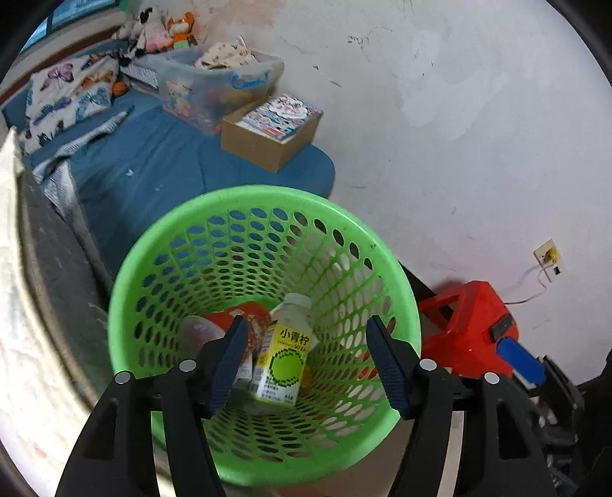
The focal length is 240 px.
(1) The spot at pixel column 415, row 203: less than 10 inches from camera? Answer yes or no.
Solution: No
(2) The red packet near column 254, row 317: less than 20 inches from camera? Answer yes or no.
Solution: Yes
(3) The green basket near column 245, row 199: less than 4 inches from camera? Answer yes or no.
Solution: No
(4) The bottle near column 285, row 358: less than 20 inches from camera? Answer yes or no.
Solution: Yes
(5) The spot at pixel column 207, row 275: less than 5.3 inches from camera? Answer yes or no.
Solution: No
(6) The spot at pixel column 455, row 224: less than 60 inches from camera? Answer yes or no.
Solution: Yes
